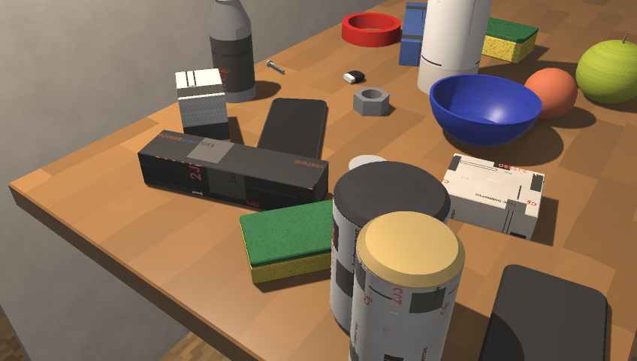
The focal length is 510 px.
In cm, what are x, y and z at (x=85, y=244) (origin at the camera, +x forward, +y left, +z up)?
(45.2, 20.8, -5.7)

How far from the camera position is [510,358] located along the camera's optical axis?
1.115 feet

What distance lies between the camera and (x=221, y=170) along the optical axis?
0.464 meters

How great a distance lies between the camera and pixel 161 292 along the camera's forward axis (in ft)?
1.304

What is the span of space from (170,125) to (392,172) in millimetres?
351

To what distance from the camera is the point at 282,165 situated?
470mm

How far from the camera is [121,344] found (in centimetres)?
109.3

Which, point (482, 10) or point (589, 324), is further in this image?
point (482, 10)

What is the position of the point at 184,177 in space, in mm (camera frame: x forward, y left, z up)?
(485, 128, 3)

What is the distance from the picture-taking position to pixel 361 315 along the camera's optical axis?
10.29 inches

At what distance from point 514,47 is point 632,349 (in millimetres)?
498

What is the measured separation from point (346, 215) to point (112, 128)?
69.2cm

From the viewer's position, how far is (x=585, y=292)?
38.6 cm

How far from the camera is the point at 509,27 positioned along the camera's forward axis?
76.9 centimetres

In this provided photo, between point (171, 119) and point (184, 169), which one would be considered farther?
point (171, 119)

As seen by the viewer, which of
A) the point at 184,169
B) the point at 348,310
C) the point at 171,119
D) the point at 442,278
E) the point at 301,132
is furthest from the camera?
the point at 171,119

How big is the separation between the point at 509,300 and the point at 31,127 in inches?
27.87

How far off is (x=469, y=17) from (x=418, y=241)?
1.418 feet

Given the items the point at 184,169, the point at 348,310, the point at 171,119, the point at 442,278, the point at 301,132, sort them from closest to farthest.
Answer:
the point at 442,278 → the point at 348,310 → the point at 184,169 → the point at 301,132 → the point at 171,119

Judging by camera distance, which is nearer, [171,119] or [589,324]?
[589,324]

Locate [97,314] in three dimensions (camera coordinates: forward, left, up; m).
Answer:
(1.004, 0.438, -0.265)

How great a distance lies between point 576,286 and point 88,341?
0.933 m

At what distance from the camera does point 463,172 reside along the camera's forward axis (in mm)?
479
